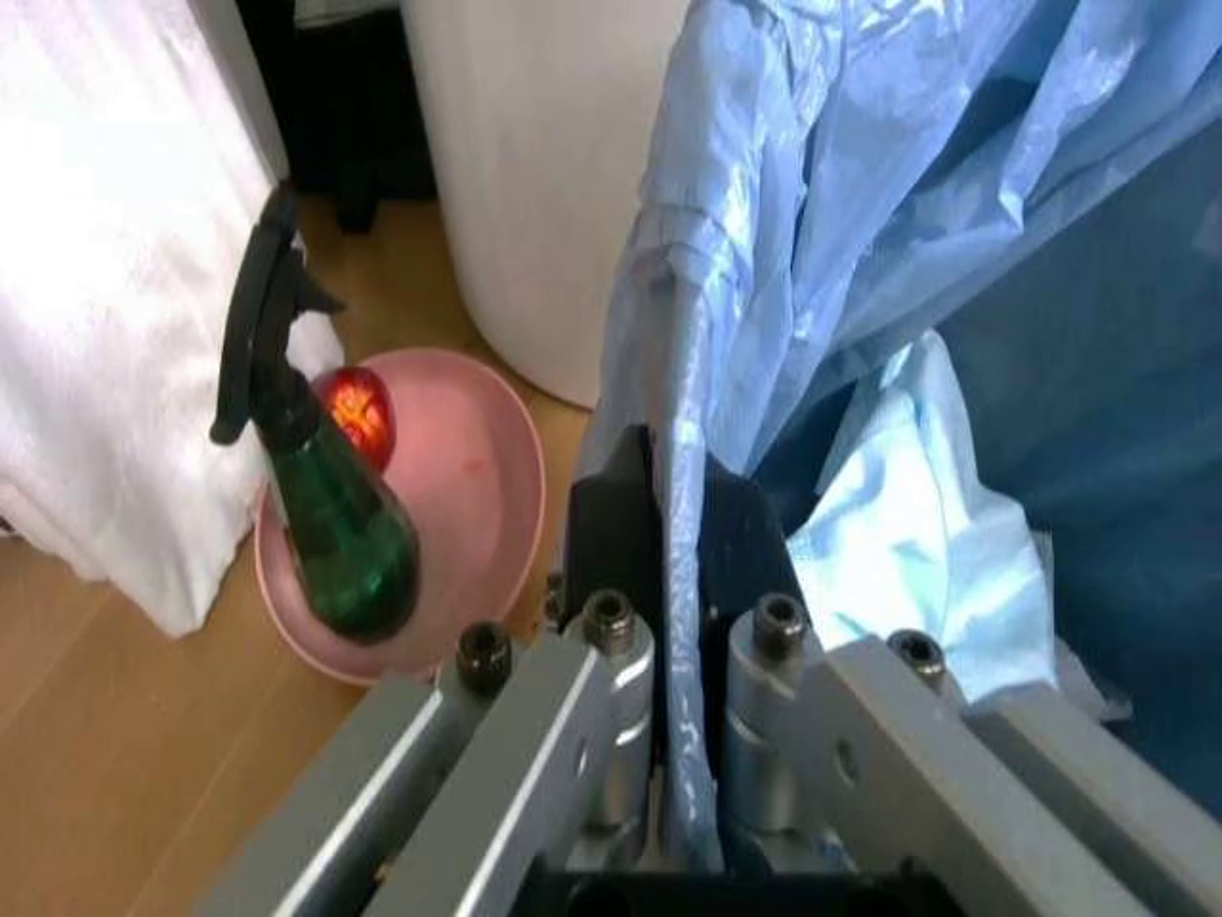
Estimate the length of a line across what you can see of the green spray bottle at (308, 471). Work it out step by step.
True size ≈ 22.6 cm
Endpoints: (240, 266), (365, 641)
Size in the image = √((365 - 240)² + (641 - 266)²) = 395 px
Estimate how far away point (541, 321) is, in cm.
52.0
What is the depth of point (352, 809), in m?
0.068
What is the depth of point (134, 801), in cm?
42.5
